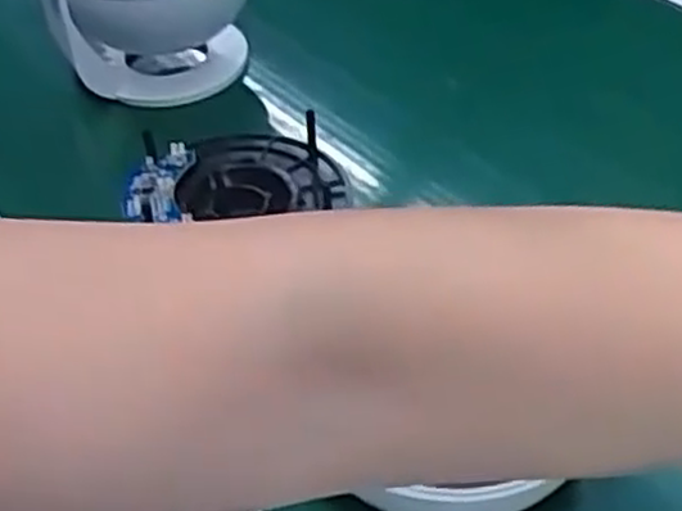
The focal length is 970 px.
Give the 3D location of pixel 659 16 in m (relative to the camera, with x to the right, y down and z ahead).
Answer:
(0.199, -0.149, 0.599)

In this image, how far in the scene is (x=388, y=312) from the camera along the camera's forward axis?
7.78 inches

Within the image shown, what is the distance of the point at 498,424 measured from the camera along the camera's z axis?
0.205m

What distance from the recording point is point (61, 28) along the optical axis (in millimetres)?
506

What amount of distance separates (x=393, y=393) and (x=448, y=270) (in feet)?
0.093

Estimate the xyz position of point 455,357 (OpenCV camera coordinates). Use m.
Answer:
(0.024, 0.021, 0.200)

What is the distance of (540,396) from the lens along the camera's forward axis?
0.202 meters

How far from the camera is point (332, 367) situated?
0.655ft

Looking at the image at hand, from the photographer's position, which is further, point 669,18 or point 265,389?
point 669,18

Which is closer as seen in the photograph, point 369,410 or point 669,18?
point 369,410

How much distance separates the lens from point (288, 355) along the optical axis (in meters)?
0.196

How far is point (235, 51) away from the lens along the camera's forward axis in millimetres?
569

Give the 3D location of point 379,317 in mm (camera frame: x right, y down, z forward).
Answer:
(8, 13, 198)

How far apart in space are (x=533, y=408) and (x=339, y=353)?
0.139 ft

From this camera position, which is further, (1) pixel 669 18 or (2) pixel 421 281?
(1) pixel 669 18

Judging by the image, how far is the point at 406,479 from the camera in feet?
0.747

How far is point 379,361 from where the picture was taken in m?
0.200

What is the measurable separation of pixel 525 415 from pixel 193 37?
0.373 metres

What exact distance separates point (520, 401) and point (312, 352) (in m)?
0.045

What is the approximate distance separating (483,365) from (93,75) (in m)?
0.386

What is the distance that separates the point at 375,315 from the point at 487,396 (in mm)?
30
